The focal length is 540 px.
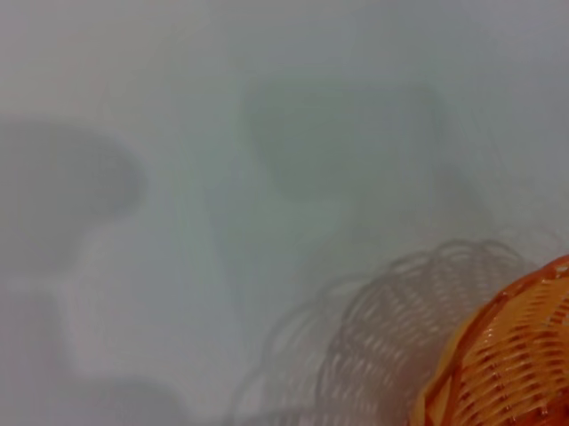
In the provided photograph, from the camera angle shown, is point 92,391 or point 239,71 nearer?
point 92,391

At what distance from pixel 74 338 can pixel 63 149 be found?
0.063 metres

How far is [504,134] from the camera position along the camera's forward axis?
30.5 centimetres

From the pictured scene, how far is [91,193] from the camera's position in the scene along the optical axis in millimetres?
185

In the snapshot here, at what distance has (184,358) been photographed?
0.615ft

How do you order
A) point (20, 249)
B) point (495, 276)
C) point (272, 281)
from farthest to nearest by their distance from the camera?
1. point (495, 276)
2. point (272, 281)
3. point (20, 249)

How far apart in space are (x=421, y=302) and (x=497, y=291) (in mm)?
51

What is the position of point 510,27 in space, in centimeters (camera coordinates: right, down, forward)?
(14.1, -11.5, 33.3)

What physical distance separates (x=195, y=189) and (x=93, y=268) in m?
0.047

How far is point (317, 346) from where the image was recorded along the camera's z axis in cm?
21.4

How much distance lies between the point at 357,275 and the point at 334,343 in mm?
31

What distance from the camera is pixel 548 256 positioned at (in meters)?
0.299

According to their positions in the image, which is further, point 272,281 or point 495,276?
point 495,276

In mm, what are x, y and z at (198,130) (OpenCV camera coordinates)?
(-31, -33, 211)

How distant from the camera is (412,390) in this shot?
231 millimetres

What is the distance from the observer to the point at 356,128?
0.252 meters

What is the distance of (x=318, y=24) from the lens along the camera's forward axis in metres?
0.256
